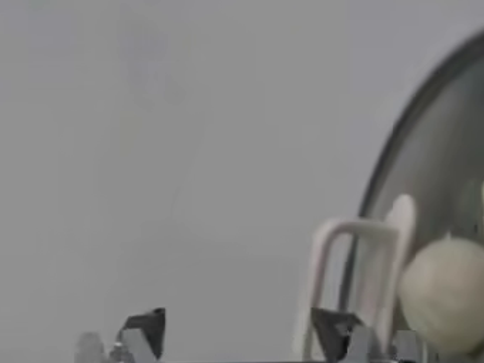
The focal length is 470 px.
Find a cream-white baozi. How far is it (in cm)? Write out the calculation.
Location: (449, 282)
Endpoints: (448, 239), (448, 352)
Span in the image = 352 − 239 = 113 px
Actual span ≈ 7.4 cm
Depth = focal length × actual span / span in the image = 470 × 7.4 / 113 = 30.8 cm
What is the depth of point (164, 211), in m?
0.57
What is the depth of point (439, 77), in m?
0.28
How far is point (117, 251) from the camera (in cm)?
58.2
